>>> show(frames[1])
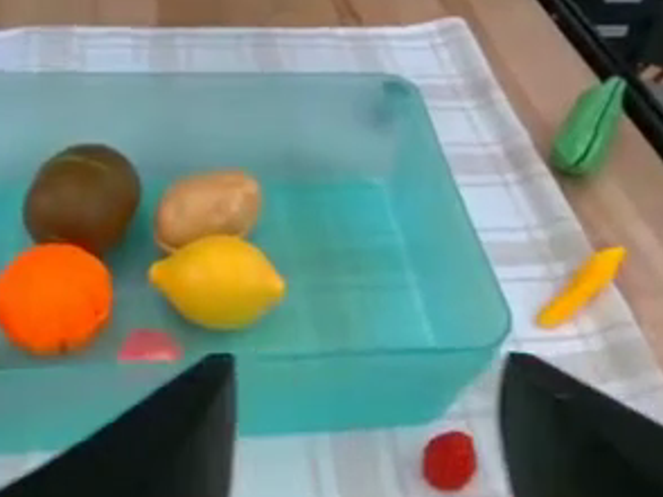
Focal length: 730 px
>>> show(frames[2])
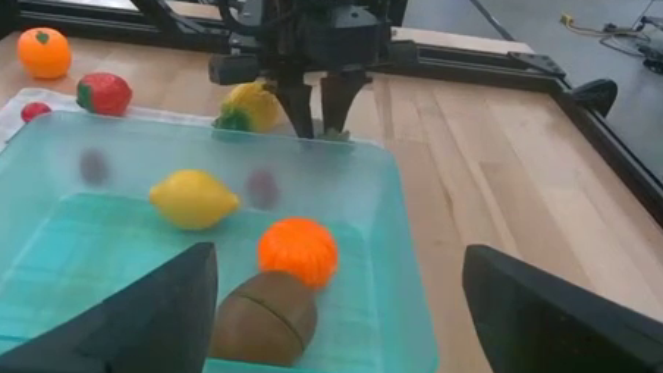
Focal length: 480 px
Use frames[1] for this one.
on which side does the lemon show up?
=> left
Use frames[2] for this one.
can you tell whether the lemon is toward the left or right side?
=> left
